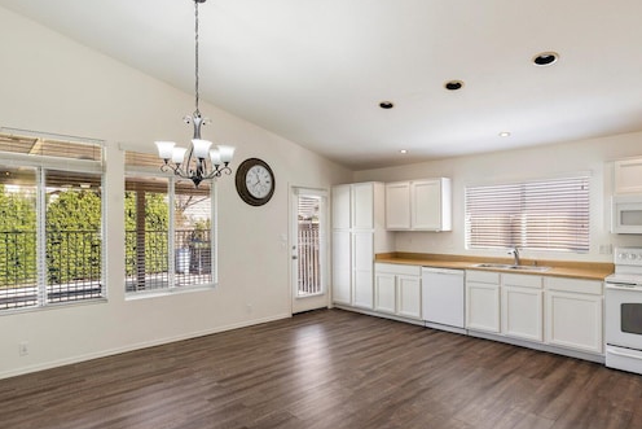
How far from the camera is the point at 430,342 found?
4769 millimetres

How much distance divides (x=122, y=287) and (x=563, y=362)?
4.79 metres

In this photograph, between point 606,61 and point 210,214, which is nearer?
point 606,61

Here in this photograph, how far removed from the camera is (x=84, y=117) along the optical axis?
13.4 feet

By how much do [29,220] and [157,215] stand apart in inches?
50.1

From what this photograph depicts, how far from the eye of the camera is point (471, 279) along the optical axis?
5014mm

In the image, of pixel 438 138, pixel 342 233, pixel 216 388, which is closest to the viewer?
pixel 216 388

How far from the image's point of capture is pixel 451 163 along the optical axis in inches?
235

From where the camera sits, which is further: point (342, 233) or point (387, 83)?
point (342, 233)

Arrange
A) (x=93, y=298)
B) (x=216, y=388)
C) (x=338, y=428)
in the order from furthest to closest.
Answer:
(x=93, y=298) → (x=216, y=388) → (x=338, y=428)

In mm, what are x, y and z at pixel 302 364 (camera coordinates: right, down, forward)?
(-194, 1524, 3962)

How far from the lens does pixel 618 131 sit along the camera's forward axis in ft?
14.7

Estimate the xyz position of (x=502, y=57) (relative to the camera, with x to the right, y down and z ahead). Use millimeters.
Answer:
(1480, -1277, 3277)

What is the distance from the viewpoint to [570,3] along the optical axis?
262cm

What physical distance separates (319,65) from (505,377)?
11.2ft

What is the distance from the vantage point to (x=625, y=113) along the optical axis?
13.1 ft

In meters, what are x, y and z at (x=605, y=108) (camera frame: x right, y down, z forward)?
(2.74, -1.02, 3.91)

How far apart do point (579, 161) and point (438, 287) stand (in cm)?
227

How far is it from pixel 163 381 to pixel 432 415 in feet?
7.68

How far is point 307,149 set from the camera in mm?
6249

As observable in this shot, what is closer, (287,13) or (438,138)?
(287,13)

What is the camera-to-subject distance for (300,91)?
14.2ft

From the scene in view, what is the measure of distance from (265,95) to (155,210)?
1900 mm
